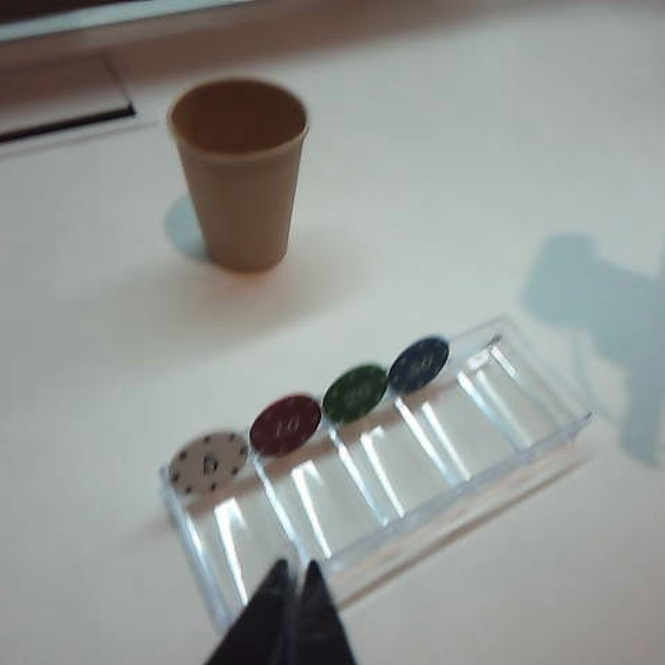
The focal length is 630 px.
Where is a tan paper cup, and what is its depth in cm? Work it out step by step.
Location: (237, 130)
Endpoints: (224, 79), (281, 258)
Size in pixels = √((281 - 224)² + (258 - 79)²) = 188 px
True size ≈ 10.8 cm
Distance = focal length · true size / size in pixels = 630 · 10.8 / 188 = 36.2 cm
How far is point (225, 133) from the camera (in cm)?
37.4
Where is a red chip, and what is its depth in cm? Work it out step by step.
Location: (290, 421)
Endpoints: (259, 451), (312, 398)
Size in pixels = √((312 - 259)² + (451 - 398)²) = 75 px
True size ≈ 3.7 cm
Distance = focal length · true size / size in pixels = 630 · 3.7 / 75 = 31.1 cm
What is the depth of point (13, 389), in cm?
33.0
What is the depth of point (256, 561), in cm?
28.6
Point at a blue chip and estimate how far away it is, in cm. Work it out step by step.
Location: (421, 360)
Endpoints: (394, 388), (443, 339)
Size in pixels = √((443 - 394)² + (388 - 339)²) = 69 px
True size ≈ 3.7 cm
Distance = focal length · true size / size in pixels = 630 · 3.7 / 69 = 33.8 cm
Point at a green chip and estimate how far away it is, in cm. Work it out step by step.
Location: (360, 388)
Endpoints: (325, 413), (385, 373)
Size in pixels = √((385 - 325)² + (413 - 373)²) = 72 px
True size ≈ 3.7 cm
Distance = focal length · true size / size in pixels = 630 · 3.7 / 72 = 32.4 cm
